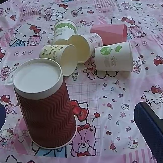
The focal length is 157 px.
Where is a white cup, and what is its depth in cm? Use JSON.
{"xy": [114, 56], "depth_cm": 32.0}
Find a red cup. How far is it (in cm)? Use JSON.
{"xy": [45, 106], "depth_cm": 16.9}
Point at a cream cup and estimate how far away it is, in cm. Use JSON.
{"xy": [60, 55], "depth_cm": 32.3}
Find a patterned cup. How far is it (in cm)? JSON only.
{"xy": [84, 45], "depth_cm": 35.2}
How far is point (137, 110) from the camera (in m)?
0.10
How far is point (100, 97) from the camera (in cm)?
30.2
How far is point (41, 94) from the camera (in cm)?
16.0
